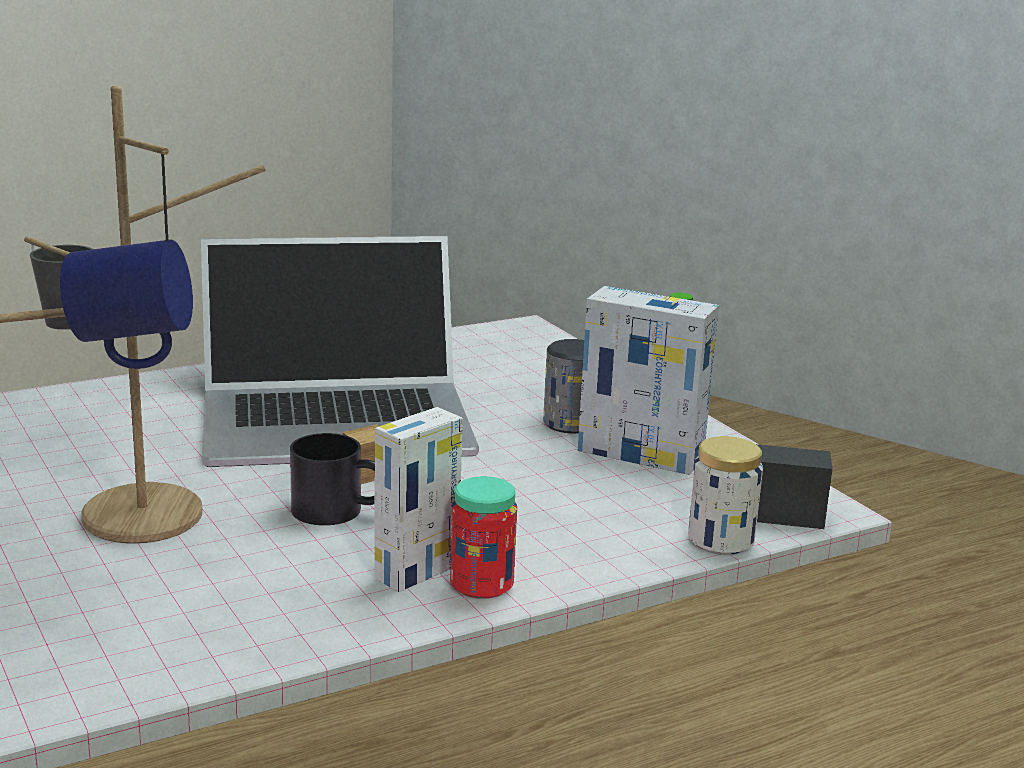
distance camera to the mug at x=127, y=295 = 4.4 ft.
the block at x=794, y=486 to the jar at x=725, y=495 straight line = 0.4 ft.
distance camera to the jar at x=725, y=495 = 5.0 ft.
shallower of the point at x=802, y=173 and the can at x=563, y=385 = The can at x=563, y=385.
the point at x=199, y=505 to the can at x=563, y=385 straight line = 1.7 ft.
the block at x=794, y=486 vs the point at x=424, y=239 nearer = The block at x=794, y=486.
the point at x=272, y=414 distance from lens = 6.1 ft.
